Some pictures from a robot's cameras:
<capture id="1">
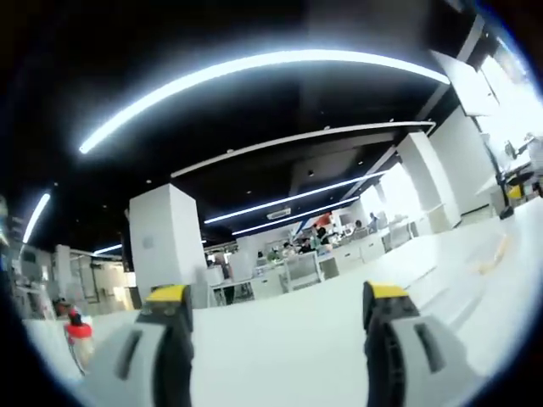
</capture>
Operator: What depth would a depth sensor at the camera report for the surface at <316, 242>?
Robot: The camera is 4.77m from the surface at <316, 242>.
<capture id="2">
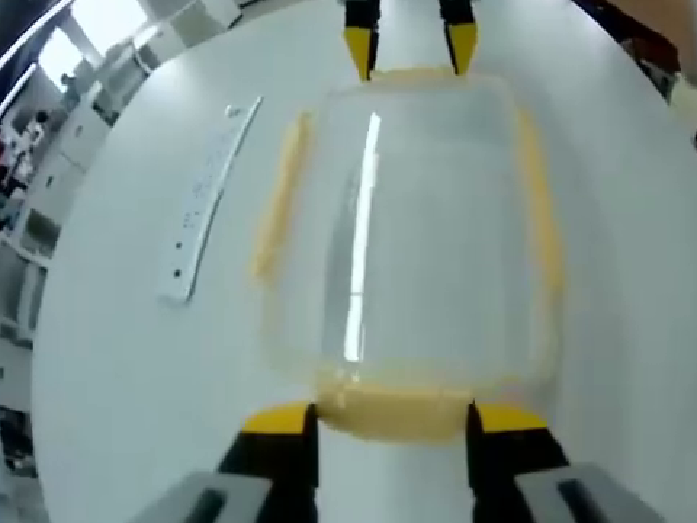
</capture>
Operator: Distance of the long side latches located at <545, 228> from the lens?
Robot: Close to 0.19m.
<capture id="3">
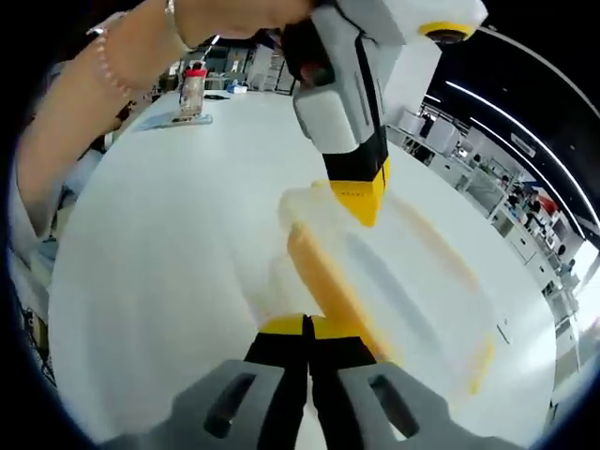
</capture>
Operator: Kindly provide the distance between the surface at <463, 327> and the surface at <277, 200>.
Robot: I get 0.32m.
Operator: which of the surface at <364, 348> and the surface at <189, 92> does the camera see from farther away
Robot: That's the surface at <189, 92>.
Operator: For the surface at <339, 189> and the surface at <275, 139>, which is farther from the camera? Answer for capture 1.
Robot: The surface at <339, 189> is deeper.
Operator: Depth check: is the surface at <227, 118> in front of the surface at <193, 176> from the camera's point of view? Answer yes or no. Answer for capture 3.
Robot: No
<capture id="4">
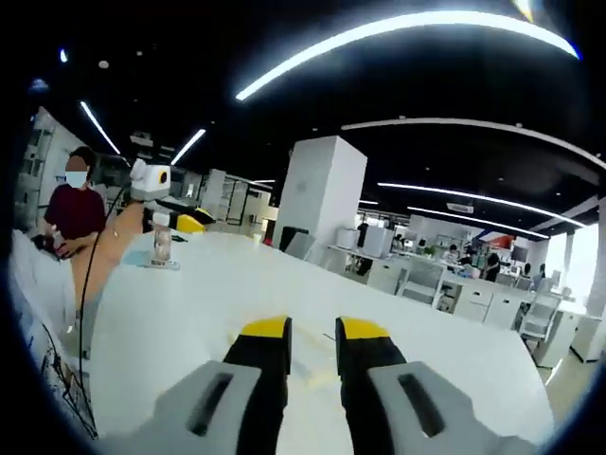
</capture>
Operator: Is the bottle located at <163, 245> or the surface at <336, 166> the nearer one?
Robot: The bottle located at <163, 245> is in front.
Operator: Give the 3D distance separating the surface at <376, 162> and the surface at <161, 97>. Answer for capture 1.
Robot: Around 5.63m, point to point.
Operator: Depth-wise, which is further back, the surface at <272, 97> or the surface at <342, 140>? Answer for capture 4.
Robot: The surface at <342, 140> is more distant.
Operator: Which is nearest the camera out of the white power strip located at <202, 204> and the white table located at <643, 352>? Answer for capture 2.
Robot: Should be the white table.
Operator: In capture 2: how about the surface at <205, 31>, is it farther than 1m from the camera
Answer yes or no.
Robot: Yes
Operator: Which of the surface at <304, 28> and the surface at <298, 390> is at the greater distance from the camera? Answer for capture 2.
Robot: My answer is the surface at <304, 28>.
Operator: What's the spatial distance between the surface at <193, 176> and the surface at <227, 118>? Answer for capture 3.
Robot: I get 0.39m.
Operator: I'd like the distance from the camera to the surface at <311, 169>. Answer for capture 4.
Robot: It's about 3.42m away.
